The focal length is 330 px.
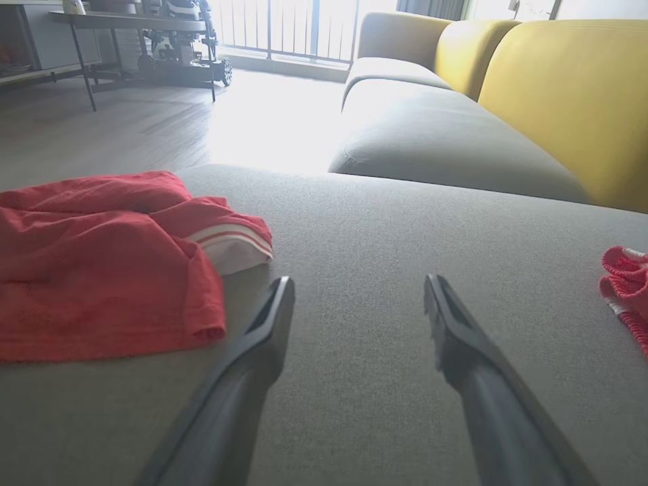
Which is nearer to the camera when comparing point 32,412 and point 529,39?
point 32,412

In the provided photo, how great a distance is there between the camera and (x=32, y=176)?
4.087ft

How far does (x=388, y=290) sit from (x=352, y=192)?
7.65 inches

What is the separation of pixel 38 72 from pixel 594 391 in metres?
2.70

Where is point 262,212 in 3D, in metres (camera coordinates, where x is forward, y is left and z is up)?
(0.369, 0.065, 0.033)

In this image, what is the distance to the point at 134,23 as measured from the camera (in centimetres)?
182.7

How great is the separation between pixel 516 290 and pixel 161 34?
3298 mm

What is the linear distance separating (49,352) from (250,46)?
163.03 inches

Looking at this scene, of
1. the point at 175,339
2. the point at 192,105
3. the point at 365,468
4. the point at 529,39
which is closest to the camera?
the point at 365,468

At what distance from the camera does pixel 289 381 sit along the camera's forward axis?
0.20 m

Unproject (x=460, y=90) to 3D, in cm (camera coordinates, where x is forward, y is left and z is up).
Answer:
(171.3, -72.7, 81.3)

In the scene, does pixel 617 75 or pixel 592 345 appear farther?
pixel 617 75

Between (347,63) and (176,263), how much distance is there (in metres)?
3.94

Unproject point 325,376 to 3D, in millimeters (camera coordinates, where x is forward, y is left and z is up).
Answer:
(208, -1, -85)

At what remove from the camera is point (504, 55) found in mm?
1273

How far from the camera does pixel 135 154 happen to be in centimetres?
147.5

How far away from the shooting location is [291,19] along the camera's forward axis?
3519 mm

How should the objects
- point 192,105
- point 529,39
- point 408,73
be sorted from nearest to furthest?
point 529,39, point 408,73, point 192,105

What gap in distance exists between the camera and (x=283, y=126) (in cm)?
201.9

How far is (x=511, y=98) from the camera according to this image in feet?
3.75

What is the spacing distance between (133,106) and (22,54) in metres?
0.59

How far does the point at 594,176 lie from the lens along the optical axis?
2.239 ft
